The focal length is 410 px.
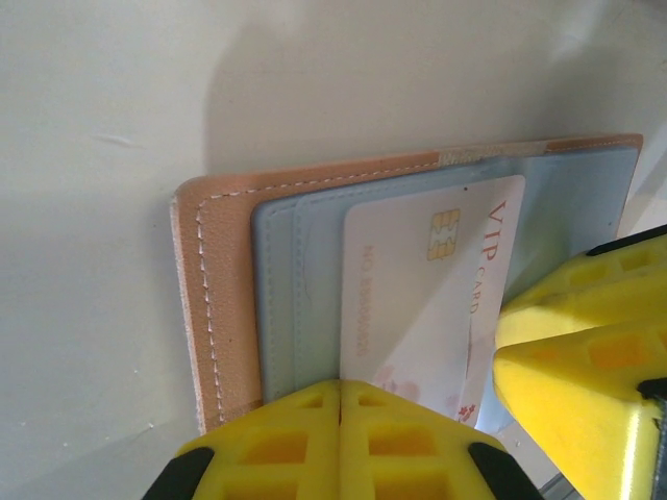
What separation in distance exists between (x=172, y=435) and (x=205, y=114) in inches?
2.41

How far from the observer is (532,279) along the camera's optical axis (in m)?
0.124

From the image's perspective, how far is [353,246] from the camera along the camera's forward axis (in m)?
0.080

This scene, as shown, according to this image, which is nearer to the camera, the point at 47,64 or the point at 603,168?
the point at 47,64

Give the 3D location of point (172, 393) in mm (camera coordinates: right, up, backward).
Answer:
(-30, -27, -77)

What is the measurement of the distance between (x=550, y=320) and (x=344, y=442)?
7.6 cm

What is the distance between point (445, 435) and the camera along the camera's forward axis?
0.219 feet

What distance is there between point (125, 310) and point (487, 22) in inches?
3.68

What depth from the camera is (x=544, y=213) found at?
0.115 meters

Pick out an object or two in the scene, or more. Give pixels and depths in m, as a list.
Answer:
- card holder (221, 313): 0.072 m

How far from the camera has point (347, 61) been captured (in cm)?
7.4

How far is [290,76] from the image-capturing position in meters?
0.069

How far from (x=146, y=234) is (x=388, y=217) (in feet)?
0.145

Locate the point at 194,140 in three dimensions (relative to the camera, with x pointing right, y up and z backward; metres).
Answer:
(-0.022, 0.017, -0.064)

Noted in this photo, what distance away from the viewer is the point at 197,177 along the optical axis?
66mm

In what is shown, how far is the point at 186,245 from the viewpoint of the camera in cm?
6.5

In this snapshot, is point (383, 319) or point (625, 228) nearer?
point (383, 319)

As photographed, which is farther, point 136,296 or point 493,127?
point 493,127
